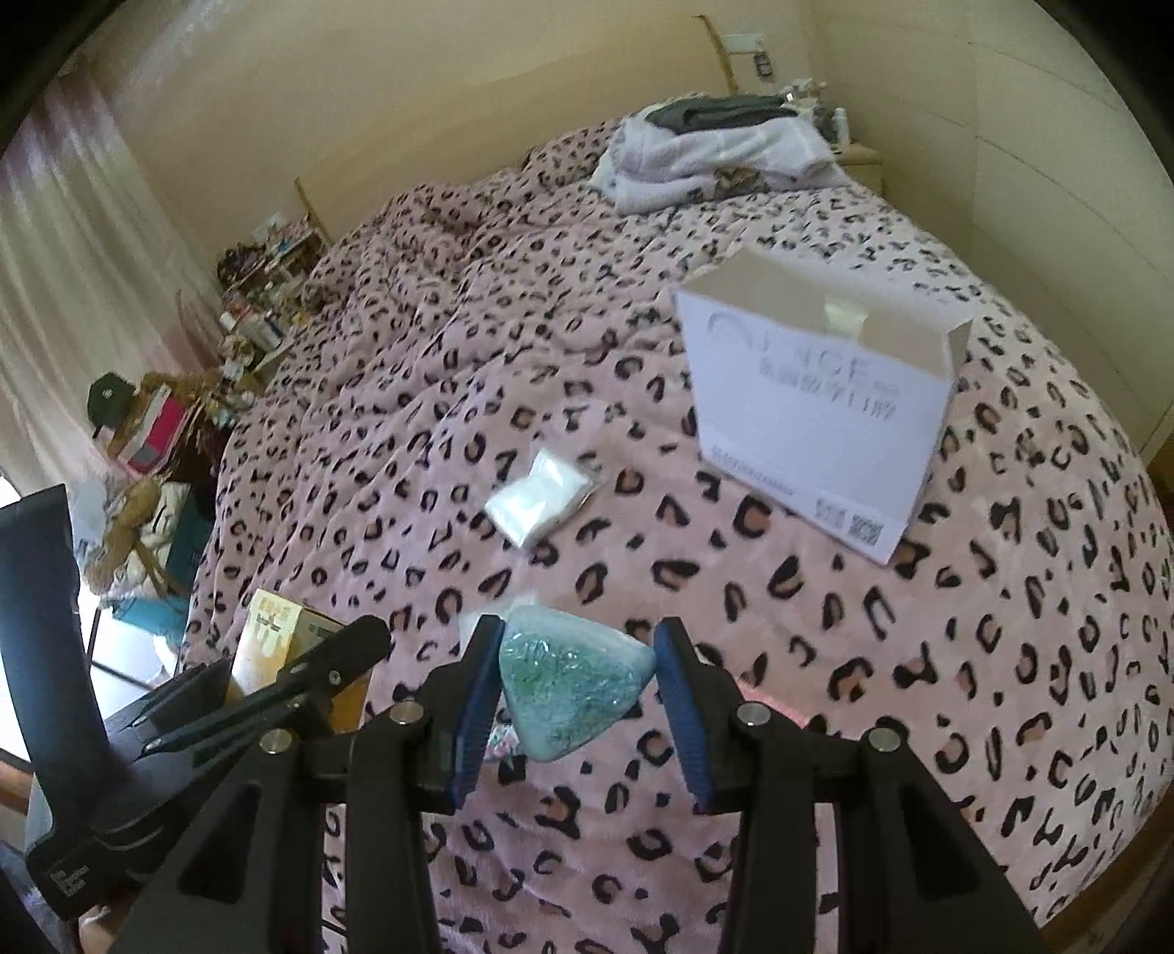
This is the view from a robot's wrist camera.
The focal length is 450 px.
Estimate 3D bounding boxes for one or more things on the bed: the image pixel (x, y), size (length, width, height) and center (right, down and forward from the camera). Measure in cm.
white paper box: [825, 390]; [20.0, 15.9, 17.8]; [18.2, -7.3, 31.1] cm
white plastic packet: [530, 506]; [9.3, 5.9, 3.2]; [-4.4, 2.3, 43.2] cm

